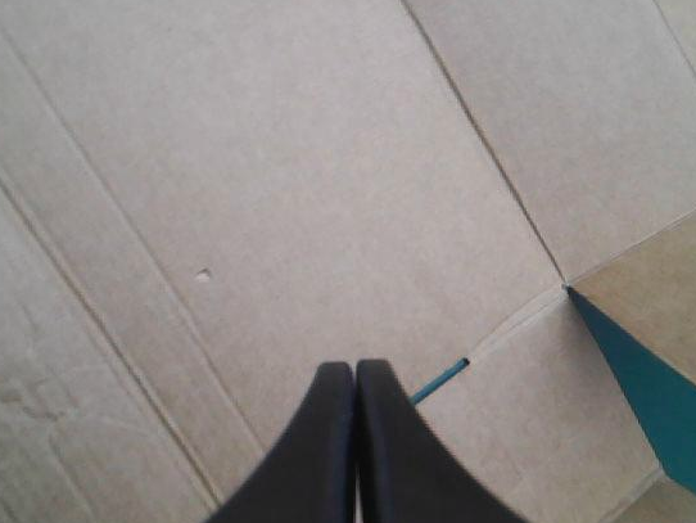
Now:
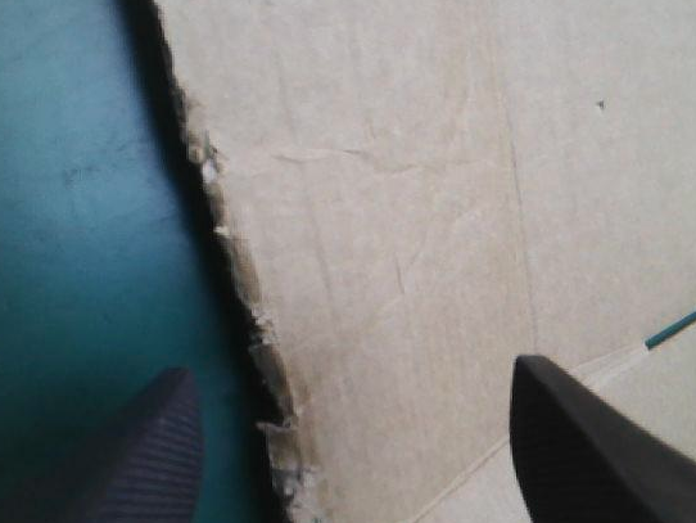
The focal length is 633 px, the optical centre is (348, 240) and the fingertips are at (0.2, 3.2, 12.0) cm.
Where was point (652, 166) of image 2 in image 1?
[293, 293]
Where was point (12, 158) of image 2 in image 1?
out of view
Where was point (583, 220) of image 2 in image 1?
[222, 367]
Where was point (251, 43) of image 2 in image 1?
out of view
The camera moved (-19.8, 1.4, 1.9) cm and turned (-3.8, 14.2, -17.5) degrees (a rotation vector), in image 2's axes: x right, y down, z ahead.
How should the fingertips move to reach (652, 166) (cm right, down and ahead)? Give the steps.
Match in image 1: (293, 293)
Lens distortion: small
Without the rotation = (293, 293) rotated by (3.8, -14.2, 17.5) degrees = (123, 208)
Parallax in x = 123 - 652 = -529 px
Pixels from centre = 123 - 348 = -225 px
Depth = (focal length * move right - pixels from centre * move ahead) / parallax = (633 * (-19.8) - (-225) * 1.9) / (-529) = (-12533.4 - (-427.5)) / (-529) = -12105.9 / (-529) = 22.9 cm
Right of the camera = (x - centre x) * depth / focal length = (652 - 348) * 22.9 / 633 = 11.0 cm
Down from the camera = (y - centre y) * depth / focal length = (166 - 240) * 22.9 / 633 = -2.7 cm
Offset = (right, down, depth) - fingertips = (11.0, -2.7, 22.9) - (0.2, 3.2, 12.0) = (10.8, -5.9, 10.9) cm
Would the fingertips close on that exact spot? no
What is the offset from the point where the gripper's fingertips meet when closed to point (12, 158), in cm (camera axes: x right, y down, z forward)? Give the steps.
Match in image 1: out of view, so can't triangulate
Estimated depth: about 11.8 cm
Right of the camera = (x - centre x) * depth / focal length = (12 - 348) * 11.8 / 633 = -6.3 cm
Down from the camera = (y - centre y) * depth / focal length = (158 - 240) * 11.8 / 633 = -1.5 cm
Offset = (right, down, depth) - fingertips = (-6.3, -1.5, 11.8) - (0.2, 3.2, 12.0) = (-6.5, -4.7, -0.2) cm
Would the fingertips close on that exact spot? no
